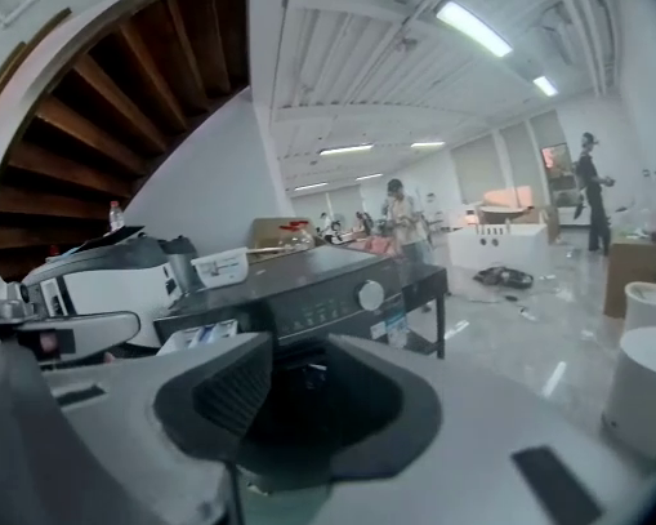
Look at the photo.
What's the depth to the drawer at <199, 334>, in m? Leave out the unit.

0.339

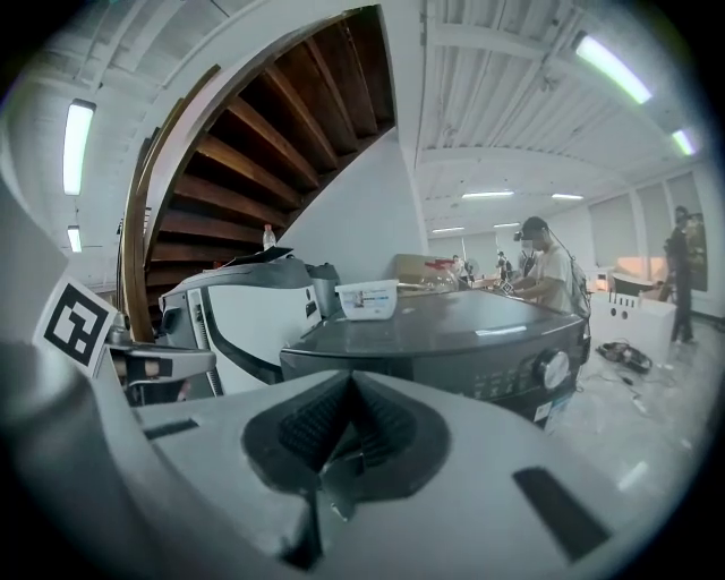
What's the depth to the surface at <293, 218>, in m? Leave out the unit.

1.645

